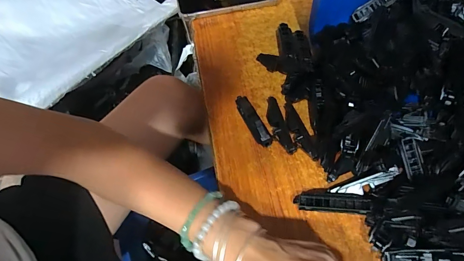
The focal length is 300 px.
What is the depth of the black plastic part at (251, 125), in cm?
37.7
